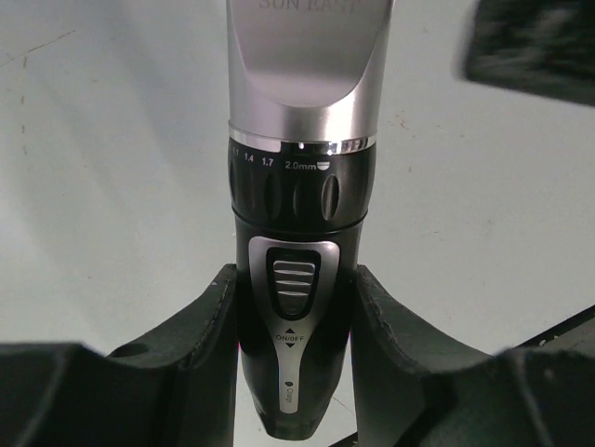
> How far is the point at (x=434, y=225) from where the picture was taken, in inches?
10.3 inches.
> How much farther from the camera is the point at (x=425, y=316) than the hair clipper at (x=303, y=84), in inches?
7.3 inches.
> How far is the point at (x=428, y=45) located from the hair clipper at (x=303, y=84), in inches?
7.2 inches.
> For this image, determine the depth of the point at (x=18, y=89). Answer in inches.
8.4 inches.
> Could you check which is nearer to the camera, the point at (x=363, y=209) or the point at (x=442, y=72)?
The point at (x=363, y=209).
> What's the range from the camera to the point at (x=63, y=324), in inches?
9.6 inches.
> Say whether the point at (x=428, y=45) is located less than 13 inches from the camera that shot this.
Yep.
